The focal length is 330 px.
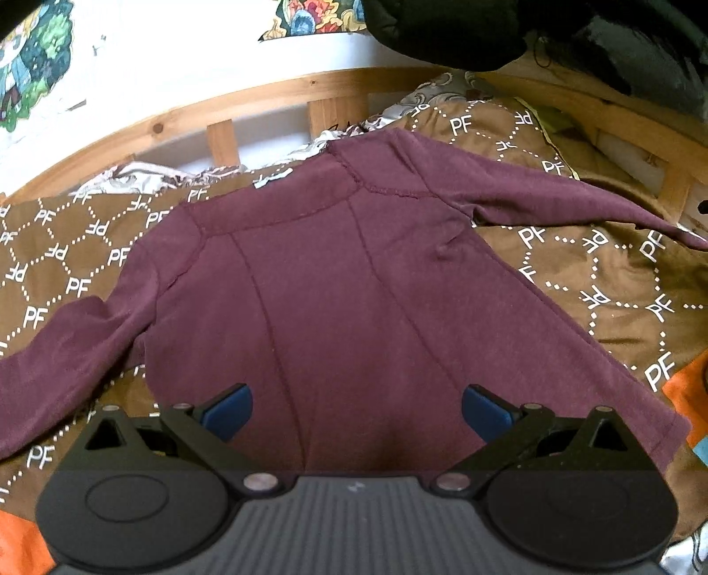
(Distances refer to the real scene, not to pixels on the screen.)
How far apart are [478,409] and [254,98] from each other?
0.566 m

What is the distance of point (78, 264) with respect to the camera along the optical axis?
301 millimetres

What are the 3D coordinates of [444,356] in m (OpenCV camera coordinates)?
(0.061, 0.035, 0.224)

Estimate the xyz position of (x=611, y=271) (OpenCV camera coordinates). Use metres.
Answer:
(0.233, -0.032, 0.232)

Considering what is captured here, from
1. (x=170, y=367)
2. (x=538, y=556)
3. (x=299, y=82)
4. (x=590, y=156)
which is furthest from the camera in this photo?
(x=299, y=82)

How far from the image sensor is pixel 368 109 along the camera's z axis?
538 mm

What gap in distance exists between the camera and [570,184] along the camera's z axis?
0.288m

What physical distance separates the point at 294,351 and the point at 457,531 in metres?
0.209

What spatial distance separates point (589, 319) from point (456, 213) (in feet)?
0.562

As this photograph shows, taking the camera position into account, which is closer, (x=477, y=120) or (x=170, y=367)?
(x=170, y=367)

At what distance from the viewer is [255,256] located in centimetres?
31.4

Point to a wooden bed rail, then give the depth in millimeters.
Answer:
[263,96], 457 millimeters

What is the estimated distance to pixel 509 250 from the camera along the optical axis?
0.292 meters

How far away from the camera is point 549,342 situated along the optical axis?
213 millimetres

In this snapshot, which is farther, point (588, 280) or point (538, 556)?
point (588, 280)

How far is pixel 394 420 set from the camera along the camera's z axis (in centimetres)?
19.3

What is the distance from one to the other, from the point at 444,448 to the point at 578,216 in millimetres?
268

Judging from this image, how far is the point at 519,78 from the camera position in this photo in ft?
1.481
